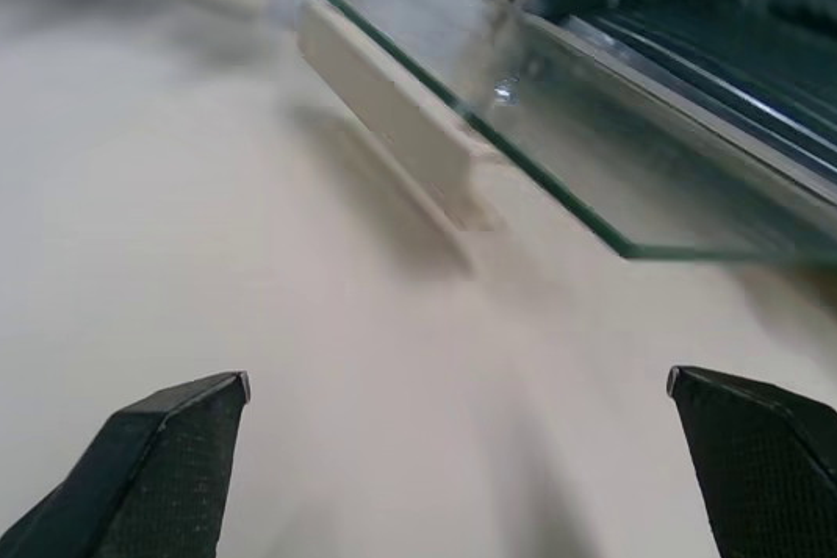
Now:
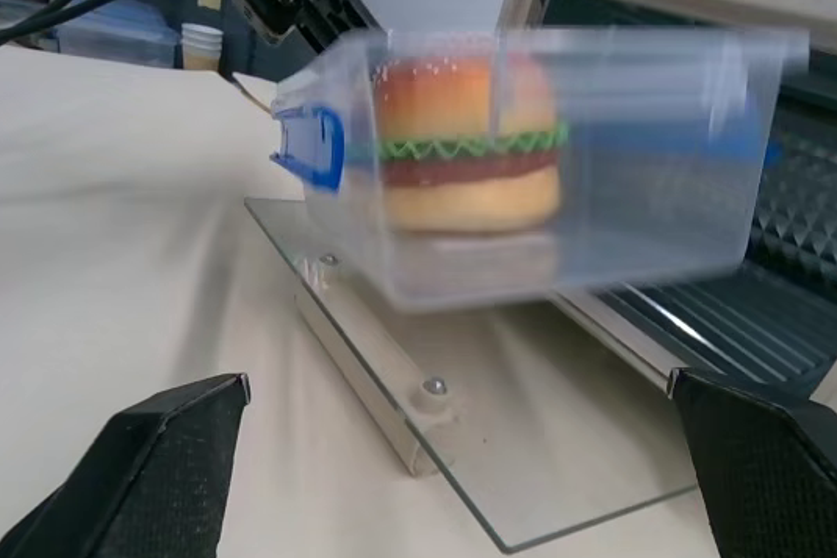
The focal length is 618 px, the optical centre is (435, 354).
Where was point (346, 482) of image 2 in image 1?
[342, 290]
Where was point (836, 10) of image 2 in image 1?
out of view
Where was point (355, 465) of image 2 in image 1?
[354, 272]
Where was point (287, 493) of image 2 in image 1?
[267, 301]
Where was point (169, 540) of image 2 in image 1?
on the gripper
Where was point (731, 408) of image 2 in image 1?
on the gripper
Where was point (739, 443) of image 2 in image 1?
on the gripper
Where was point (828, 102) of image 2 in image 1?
out of view
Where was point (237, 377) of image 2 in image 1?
on the gripper
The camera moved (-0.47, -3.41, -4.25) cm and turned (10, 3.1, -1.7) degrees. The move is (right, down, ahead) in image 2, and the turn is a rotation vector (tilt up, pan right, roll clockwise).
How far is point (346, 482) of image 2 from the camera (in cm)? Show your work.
Same point in image 1: (342, 290)
Lens distortion: small
With the camera's turn undone = (342, 290) rotated by (-10, -3.1, 1.7) degrees = (308, 395)
Parallax in y = 395 − 482 = -87 px
Pixels from centre = 395 − 354 = 41 px
Depth = (focal length × move down − pixels from centre × move ahead) / parallax = (618 × (-3.41) − 41 × (-4.25)) / (-87) = (-2107.38 − (-174.25)) / (-87) = -1933.13 / (-87) = 22.2 cm
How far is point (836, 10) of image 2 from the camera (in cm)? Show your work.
Same point in image 1: out of view, so can't triangulate
Depth ≈ 22.0 cm
